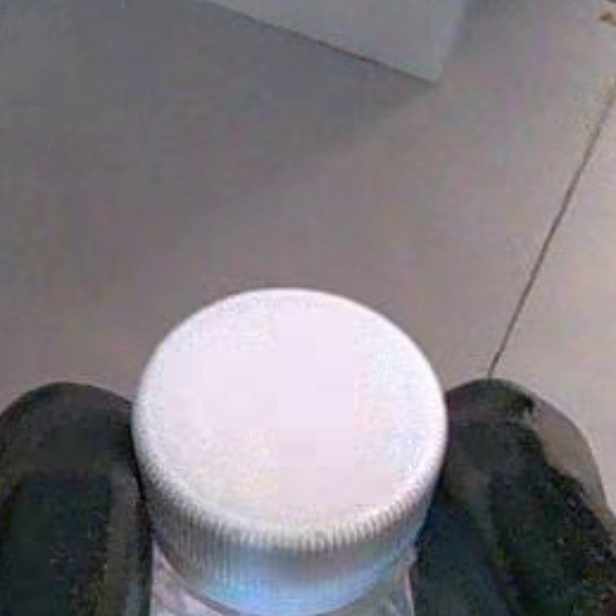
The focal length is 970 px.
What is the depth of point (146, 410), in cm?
8.5
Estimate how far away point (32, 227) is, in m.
0.719
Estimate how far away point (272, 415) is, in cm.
8.4
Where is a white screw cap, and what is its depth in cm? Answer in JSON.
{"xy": [288, 412], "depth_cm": 8.4}
